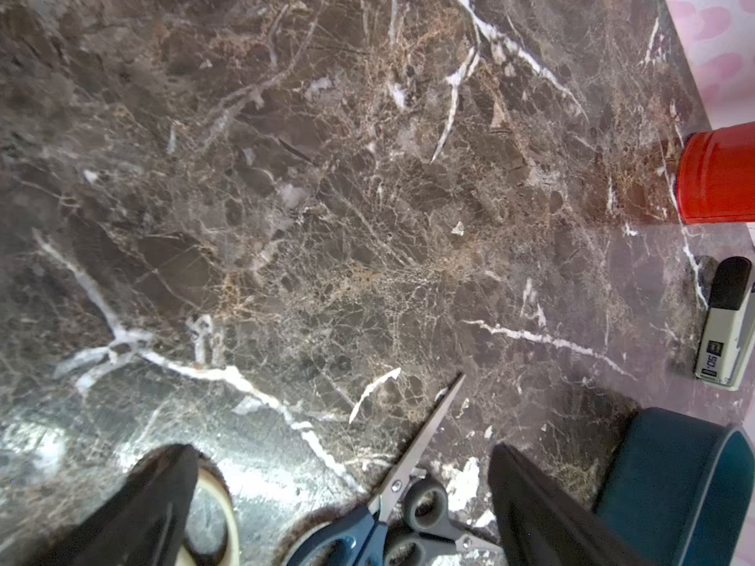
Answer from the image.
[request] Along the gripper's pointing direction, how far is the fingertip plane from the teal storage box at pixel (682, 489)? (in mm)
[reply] Approx. 105 millimeters.
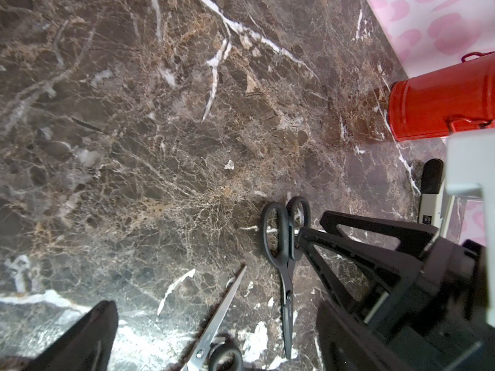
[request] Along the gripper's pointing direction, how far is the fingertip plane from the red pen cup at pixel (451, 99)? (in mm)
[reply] Approx. 236 millimeters.
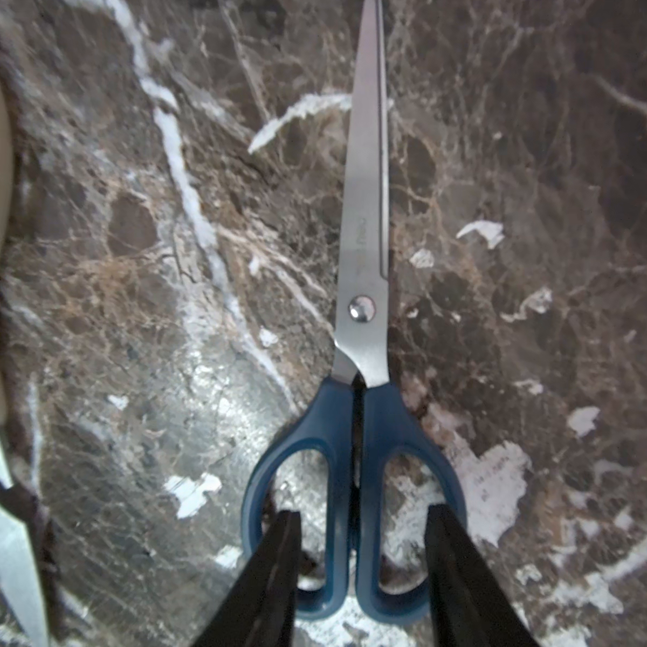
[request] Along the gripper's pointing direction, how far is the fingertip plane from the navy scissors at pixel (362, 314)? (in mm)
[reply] Approx. 36 millimeters.
